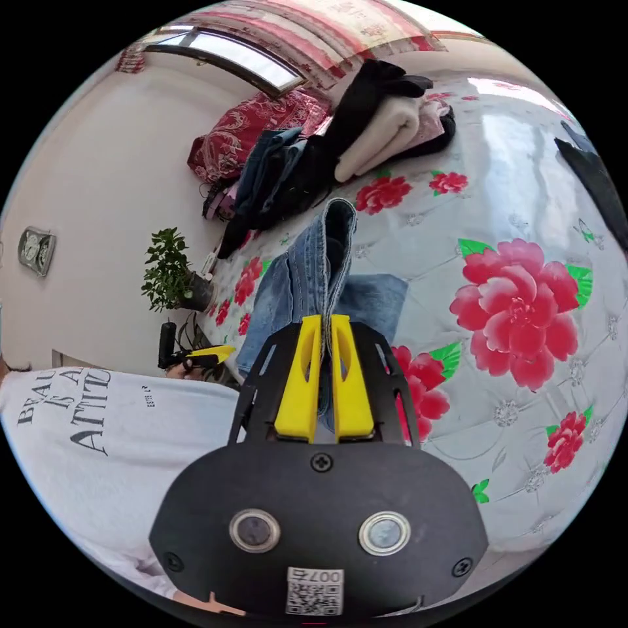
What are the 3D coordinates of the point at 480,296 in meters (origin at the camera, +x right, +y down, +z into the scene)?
(0.219, -0.032, 0.186)

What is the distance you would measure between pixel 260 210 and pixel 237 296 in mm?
340

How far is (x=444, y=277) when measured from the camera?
228 mm

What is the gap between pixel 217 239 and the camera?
3.915ft

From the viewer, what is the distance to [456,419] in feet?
0.550

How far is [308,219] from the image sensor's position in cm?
52.2

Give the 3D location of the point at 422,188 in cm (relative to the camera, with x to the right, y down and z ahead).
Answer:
(22.3, -27.4, 28.7)

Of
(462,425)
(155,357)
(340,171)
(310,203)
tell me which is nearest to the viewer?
(462,425)

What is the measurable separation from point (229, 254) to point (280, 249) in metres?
0.591

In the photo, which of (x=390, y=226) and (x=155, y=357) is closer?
(x=390, y=226)

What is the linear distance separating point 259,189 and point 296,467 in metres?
0.704

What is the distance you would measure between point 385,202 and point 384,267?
0.575 feet

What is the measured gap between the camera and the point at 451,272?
0.221 m

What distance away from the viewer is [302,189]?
1.578 ft

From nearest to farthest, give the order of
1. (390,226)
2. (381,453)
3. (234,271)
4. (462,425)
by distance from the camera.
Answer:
(381,453), (462,425), (390,226), (234,271)

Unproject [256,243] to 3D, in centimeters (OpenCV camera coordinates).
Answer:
(-25.9, -33.7, 74.5)

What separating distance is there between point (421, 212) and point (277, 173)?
1.501ft

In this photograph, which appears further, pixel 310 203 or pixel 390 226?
pixel 310 203

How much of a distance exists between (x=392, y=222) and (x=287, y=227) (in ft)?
1.294

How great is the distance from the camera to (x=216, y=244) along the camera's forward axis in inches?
47.73

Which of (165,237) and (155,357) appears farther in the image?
(155,357)

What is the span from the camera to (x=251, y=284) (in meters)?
0.633

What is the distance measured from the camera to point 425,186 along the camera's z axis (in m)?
0.283
